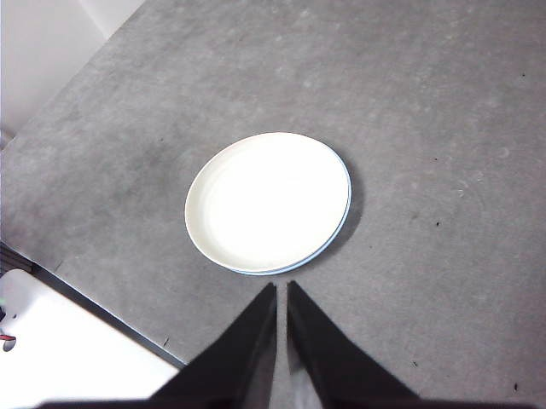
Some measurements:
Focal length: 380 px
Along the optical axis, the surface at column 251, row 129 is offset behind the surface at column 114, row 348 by 0.124 meters.
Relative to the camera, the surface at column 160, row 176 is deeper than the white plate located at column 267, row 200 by 0.084 meters.
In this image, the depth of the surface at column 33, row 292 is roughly 0.526 meters.
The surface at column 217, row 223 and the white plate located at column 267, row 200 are 0.071 meters apart.
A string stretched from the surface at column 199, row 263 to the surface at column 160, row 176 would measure 0.168 meters.
